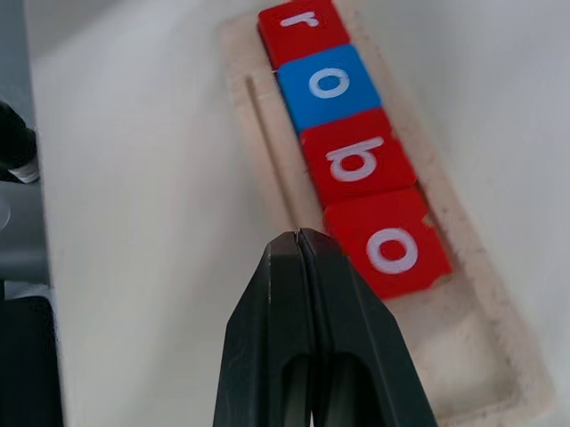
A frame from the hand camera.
Q1. open gripper how much for the blue block located at <327, 86> in inches?
A1. Approximately 1.2 inches

Q2. Tell me how far into the scene the wooden tray located at <476, 356> sits, measured from the camera. Answer in inches.
A2. Approximately 3.9 inches

Q3. What's the depth of the blue block located at <327, 86> in this frame in inches?
A3. Approximately 5.0 inches

